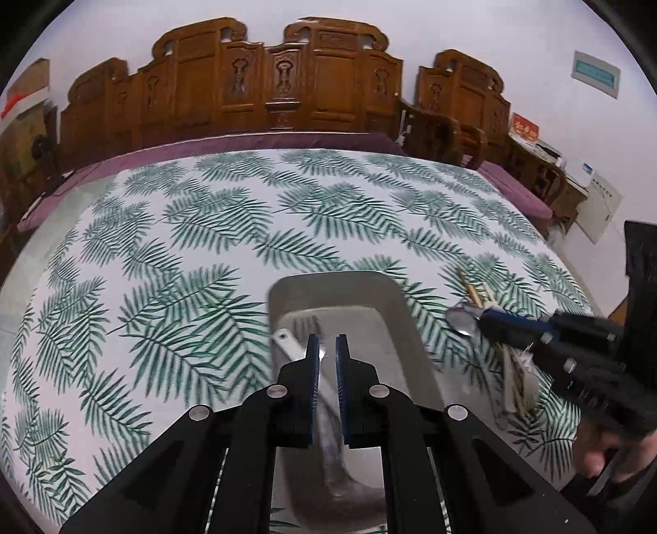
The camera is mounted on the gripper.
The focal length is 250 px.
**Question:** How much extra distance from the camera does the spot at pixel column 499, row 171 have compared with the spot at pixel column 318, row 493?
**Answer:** 92.2 cm

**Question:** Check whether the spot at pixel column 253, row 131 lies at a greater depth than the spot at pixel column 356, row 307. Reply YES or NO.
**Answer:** YES

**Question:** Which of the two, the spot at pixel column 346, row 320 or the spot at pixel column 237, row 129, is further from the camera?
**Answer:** the spot at pixel column 237, row 129

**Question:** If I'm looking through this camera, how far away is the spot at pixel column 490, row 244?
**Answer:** 39.5 cm

